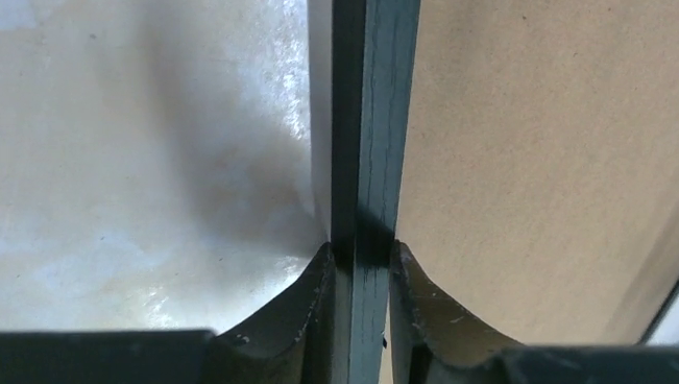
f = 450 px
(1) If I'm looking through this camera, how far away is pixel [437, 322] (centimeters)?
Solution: About 8.3 centimeters from the camera.
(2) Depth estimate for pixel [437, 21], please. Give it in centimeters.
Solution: 12.2 centimeters, roughly.
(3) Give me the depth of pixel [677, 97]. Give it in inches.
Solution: Somewhere near 8.3 inches.
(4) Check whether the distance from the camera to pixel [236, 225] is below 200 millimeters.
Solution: yes
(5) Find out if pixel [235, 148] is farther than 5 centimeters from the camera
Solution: yes
